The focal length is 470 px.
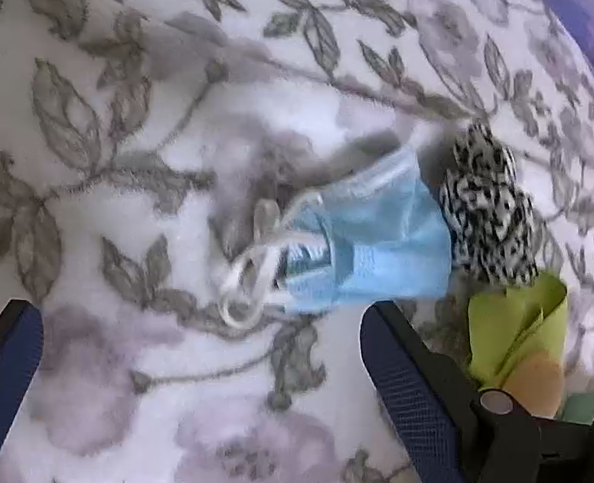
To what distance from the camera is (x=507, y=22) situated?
1.082 feet

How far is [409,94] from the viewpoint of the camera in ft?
0.87

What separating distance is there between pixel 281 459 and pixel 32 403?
111mm

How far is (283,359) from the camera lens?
0.683ft

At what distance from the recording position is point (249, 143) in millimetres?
216

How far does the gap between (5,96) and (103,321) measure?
0.357 feet

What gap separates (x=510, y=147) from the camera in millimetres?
291

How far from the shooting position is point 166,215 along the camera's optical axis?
195mm

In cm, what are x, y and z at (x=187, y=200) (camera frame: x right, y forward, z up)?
(-4.8, 20.0, 1.7)

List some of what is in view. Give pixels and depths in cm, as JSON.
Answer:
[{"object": "blue face mask", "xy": [362, 253], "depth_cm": 18.9}, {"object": "green cloth", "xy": [519, 322], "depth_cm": 24.9}, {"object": "black-and-white spotted scrunchie", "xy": [492, 211], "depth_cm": 21.8}]

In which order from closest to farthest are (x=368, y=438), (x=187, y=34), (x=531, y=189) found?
1. (x=187, y=34)
2. (x=368, y=438)
3. (x=531, y=189)

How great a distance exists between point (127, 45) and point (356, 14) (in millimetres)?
143

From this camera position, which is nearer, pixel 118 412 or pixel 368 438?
pixel 118 412

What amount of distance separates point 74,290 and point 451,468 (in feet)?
0.51

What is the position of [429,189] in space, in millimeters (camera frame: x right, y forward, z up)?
(74, 253, 27)

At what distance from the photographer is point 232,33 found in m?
0.22

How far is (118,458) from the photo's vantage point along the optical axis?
0.17 m

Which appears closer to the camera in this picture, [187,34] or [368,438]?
[187,34]
